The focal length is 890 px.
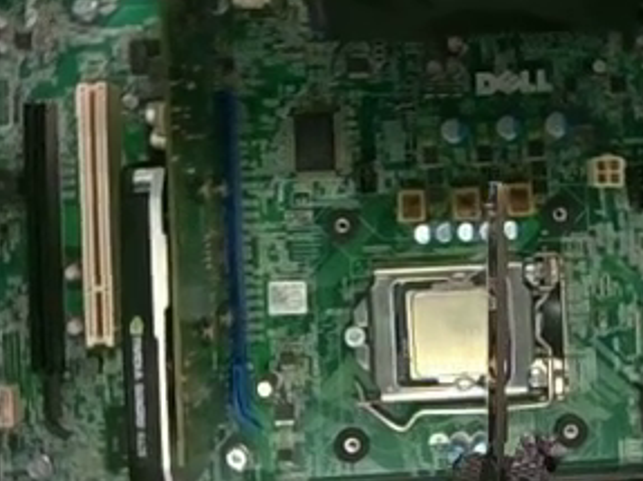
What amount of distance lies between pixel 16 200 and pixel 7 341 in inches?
1.88

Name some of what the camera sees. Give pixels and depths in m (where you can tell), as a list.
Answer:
- ram (494,312)
- CPU socket (449,336): 0.302 m

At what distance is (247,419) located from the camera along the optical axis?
1.037 feet

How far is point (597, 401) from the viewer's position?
12.01 inches

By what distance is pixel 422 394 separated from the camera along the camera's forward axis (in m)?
0.306

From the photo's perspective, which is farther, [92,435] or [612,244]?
[92,435]

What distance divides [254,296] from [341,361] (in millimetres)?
37

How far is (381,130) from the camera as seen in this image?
305mm

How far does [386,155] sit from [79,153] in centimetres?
10.2

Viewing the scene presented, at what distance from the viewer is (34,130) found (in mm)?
308

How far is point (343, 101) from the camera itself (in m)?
0.306

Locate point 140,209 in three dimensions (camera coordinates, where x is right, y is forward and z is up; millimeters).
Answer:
(-47, 244, 9)

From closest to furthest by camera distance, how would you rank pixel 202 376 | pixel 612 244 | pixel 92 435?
pixel 202 376 → pixel 612 244 → pixel 92 435

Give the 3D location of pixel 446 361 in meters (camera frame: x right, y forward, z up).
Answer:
(0.043, 0.303, -0.041)

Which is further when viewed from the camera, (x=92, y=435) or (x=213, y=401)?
(x=92, y=435)

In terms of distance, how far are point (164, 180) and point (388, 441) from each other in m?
0.127

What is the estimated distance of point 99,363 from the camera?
1.042 feet

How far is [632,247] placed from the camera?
11.81 inches
